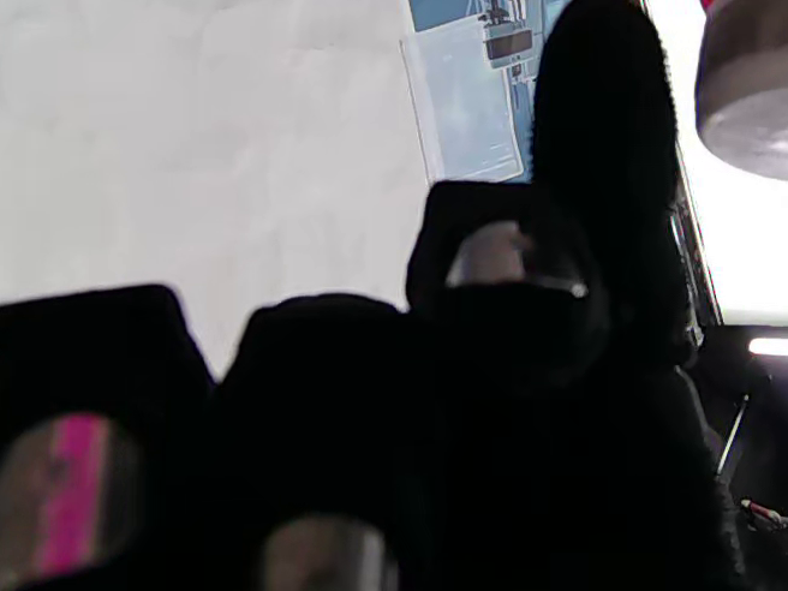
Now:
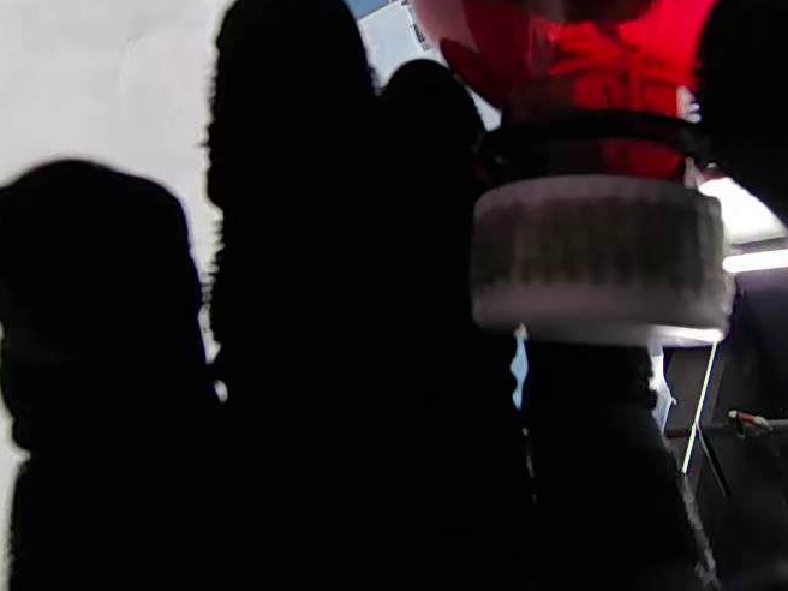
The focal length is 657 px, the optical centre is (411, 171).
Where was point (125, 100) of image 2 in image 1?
[204, 65]
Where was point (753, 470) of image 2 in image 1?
[760, 567]
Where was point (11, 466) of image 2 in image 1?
hidden
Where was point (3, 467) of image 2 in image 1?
hidden
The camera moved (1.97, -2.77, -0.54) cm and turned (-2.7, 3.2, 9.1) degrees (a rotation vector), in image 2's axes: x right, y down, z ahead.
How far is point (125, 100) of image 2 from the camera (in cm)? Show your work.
Match in image 1: (204, 65)
Lens distortion: small
With the camera's turn undone = (204, 65) rotated by (2.7, -3.2, -9.1) degrees = (144, 69)
Shift in y = 69 - 100 = -31 px
Pixels from centre = 69 - 171 = -102 px
Depth = (focal length · move down - pixels from centre · move ahead) / shift = (657 · (-2.77) - (-102) · (-0.54)) / (-31) = (-1819.89 - 55.08) / (-31) = -1874.97 / (-31) = 60.5 cm
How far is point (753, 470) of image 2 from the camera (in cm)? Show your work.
Match in image 1: (760, 567)
Lens distortion: small
With the camera's turn undone = (760, 567) rotated by (2.7, -3.2, -9.1) degrees = (759, 462)
Shift in y = 462 - 470 = -8 px, too small to triangulate
Estimated depth ≈ 254.5 cm
